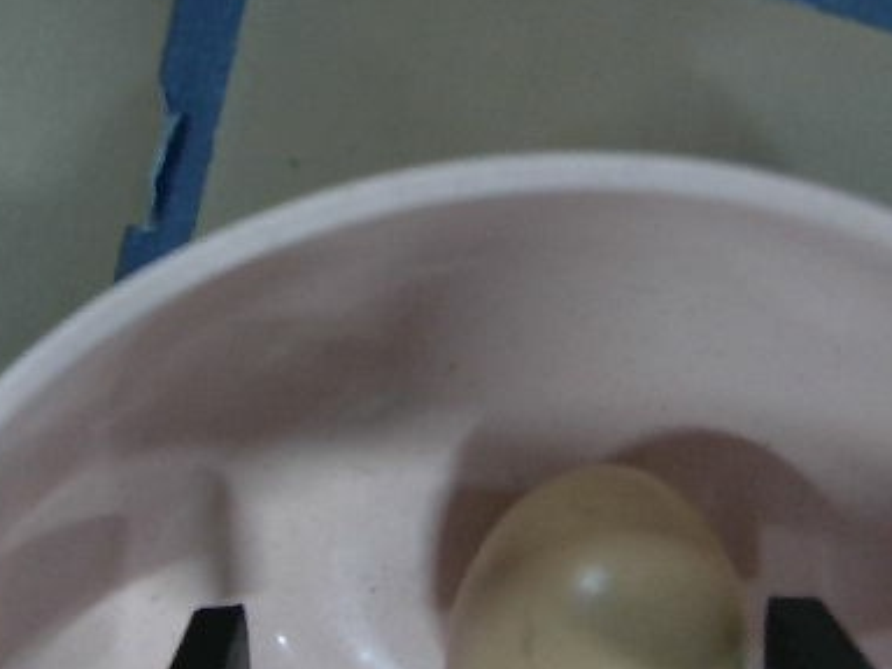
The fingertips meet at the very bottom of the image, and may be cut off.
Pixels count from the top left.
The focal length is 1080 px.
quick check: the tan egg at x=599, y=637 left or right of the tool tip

Hmm, right.

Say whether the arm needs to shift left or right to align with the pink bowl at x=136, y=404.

Left, as far as I can tell.

